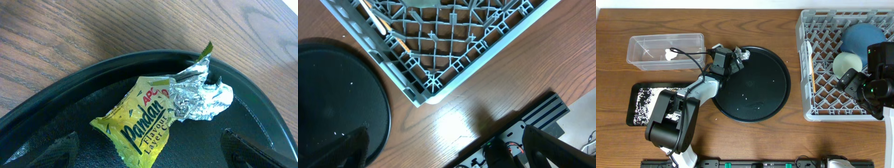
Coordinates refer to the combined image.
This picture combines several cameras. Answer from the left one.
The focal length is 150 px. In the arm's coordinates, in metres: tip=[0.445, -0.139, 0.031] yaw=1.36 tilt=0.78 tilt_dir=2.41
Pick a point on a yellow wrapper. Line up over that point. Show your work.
Yellow wrapper: at (142, 122)
Going straight down, the gripper lands at: (145, 137)
Offset right in the picture ≈ -0.003 m
Offset up in the picture ≈ 0.010 m
Picture right, in the arm's axes = (cos(yaw), sin(yaw)) = (cos(1.36), sin(1.36)) = (0.209, 0.978)
Picture up, in the arm's axes = (-sin(yaw), cos(yaw)) = (-0.978, 0.209)
Move = offset right * picture right + offset up * picture up = -0.003 * (0.209, 0.978) + 0.010 * (-0.978, 0.209) = (-0.010, -0.001) m
Goal = tip + move = (0.445, -0.139) + (-0.010, -0.001) = (0.435, -0.140) m
Distance to move = sqrt((-0.010)^2 + (-0.001)^2) = 0.010 m
Lined up before the move (within 0.02 m)? 0.010 < 0.02, so yes
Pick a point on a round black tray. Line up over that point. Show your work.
Round black tray: at (42, 107)
Going straight down, the gripper lands at: (145, 137)
Offset right in the picture ≈ -0.061 m
Offset up in the picture ≈ 0.018 m
Picture right, in the arm's axes = (cos(yaw), sin(yaw)) = (cos(1.36), sin(1.36)) = (0.209, 0.978)
Picture up, in the arm's axes = (-sin(yaw), cos(yaw)) = (-0.978, 0.209)
Move = offset right * picture right + offset up * picture up = -0.061 * (0.209, 0.978) + 0.018 * (-0.978, 0.209) = (-0.030, -0.056) m
Goal = tip + move = (0.445, -0.139) + (-0.030, -0.056) = (0.415, -0.195) m
Distance to move = sqrt((-0.030)^2 + (-0.056)^2) = 0.064 m
Lined up before the move (within 0.02 m)? 0.064 >= 0.02, so no
